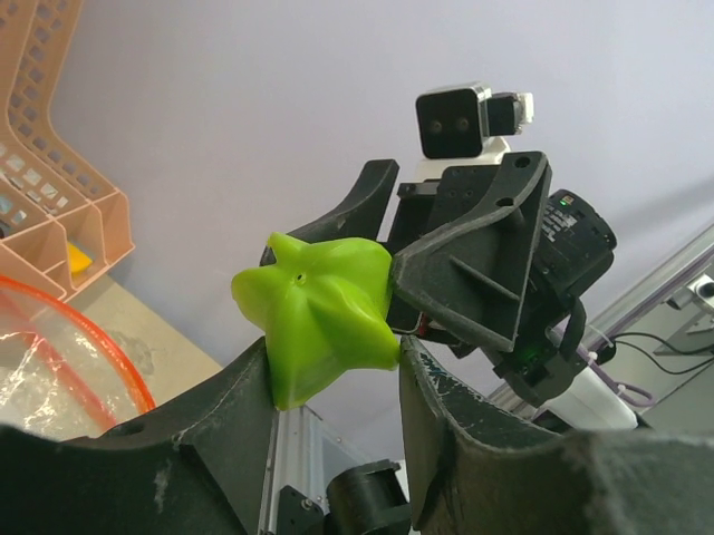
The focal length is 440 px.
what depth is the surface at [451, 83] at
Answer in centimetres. 57.7 cm
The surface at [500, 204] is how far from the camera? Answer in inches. 7.8 in
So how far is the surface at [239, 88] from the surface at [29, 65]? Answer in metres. 0.237 m
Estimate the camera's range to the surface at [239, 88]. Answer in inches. 22.2 in
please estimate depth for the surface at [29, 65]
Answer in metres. 0.503 m
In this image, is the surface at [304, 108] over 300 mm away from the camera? yep
